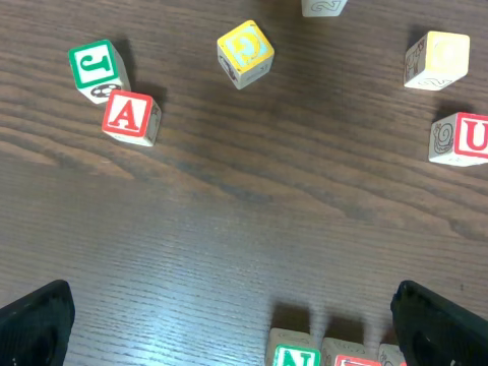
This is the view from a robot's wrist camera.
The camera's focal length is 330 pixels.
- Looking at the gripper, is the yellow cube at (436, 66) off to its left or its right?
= right
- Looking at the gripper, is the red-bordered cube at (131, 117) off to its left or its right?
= left
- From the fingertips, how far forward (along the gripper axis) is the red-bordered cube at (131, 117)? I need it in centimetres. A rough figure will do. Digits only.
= 15
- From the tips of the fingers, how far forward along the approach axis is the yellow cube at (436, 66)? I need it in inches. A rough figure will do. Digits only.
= 7
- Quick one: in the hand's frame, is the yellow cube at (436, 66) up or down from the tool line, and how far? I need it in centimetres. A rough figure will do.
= up: 5
